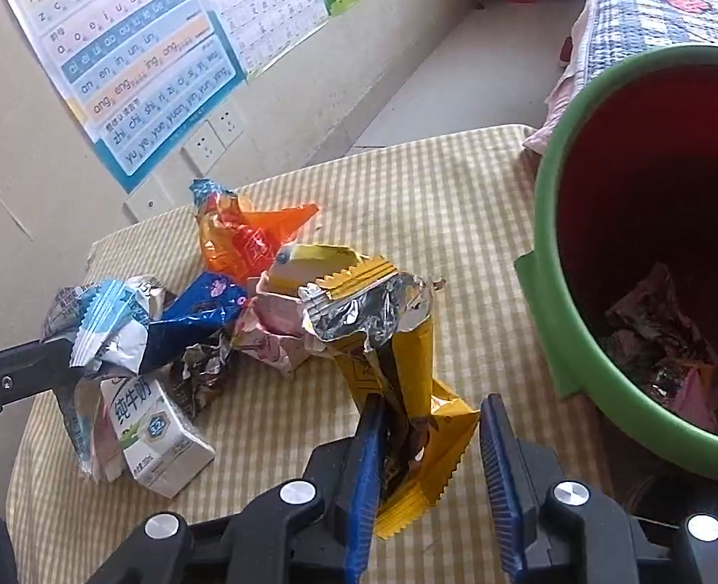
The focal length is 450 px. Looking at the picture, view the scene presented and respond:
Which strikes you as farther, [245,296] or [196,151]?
[196,151]

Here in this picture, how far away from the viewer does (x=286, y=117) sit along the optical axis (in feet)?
3.605

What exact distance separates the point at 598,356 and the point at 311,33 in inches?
47.81

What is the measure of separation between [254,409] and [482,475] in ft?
0.533

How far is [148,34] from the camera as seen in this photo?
70.8cm

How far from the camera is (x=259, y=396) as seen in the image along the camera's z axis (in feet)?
1.006

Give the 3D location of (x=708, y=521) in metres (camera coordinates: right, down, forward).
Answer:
(0.063, 0.043, 0.056)

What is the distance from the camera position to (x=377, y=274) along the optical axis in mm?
113

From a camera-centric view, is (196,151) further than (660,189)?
Yes

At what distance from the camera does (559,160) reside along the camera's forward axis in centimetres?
20.3

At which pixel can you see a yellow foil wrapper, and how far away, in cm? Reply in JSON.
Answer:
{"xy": [387, 334], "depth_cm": 10.3}

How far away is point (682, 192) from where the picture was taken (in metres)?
0.272

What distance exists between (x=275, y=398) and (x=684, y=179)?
34.1 cm

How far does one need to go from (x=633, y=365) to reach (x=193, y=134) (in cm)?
90.4

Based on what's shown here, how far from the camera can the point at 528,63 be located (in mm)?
1382

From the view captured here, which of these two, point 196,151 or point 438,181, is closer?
point 438,181

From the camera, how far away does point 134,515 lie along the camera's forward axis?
0.281m

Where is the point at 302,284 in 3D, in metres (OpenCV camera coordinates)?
(-0.040, -0.005, 0.318)
